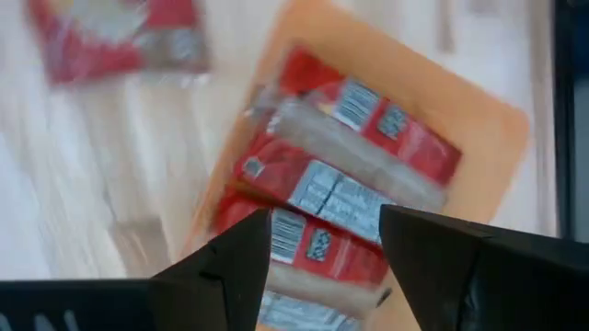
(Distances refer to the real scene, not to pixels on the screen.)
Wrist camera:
I'm wondering how far pixel <144, 51> is from pixel <222, 20>. Roughly is fine. Tell me briefly.
Roughly 59mm in a straight line.
I'm checking: pixel <144, 51> further than 100mm from the camera?
Yes
Camera-to-pixel <335, 69> range? Roughly is fine. Tell me briefly.
Close to 216mm.
need distance pixel <335, 69> to pixel <508, 73>
Roughly is fine. Tell me briefly.
Just about 148mm.
How distant is pixel <317, 250> from pixel <540, 39>? Roughly is fine. Answer in a sentence.
My estimate is 250mm.
the depth at pixel <540, 39>? Roughly is fine. Answer in a sentence.
The camera is 241mm from pixel <540, 39>.
